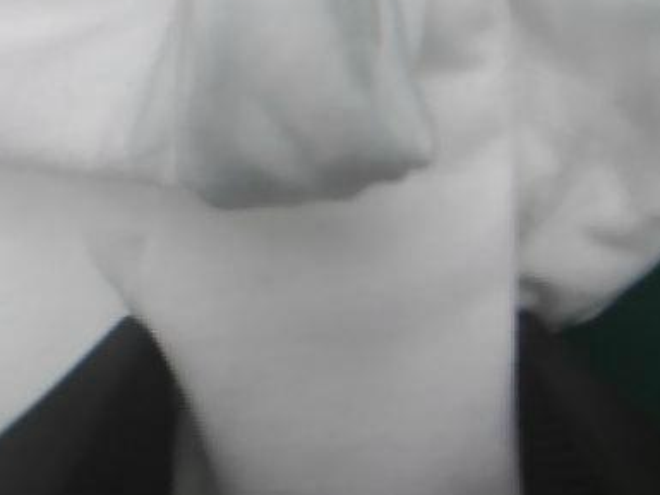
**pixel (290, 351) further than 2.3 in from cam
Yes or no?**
yes

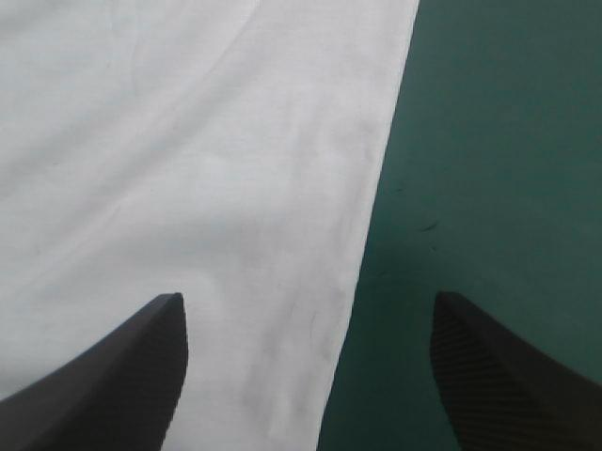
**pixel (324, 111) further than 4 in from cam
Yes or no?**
yes

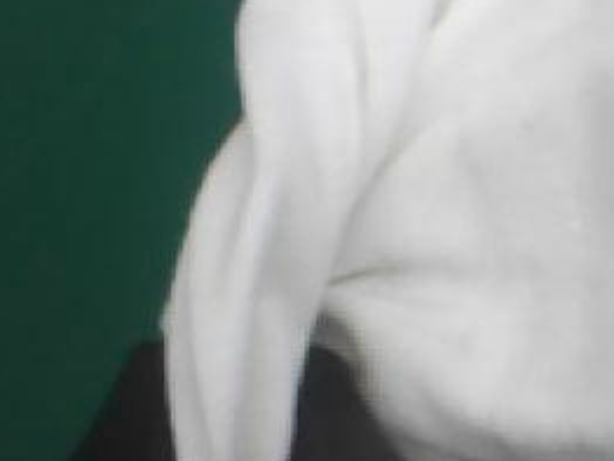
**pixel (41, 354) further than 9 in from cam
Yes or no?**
yes

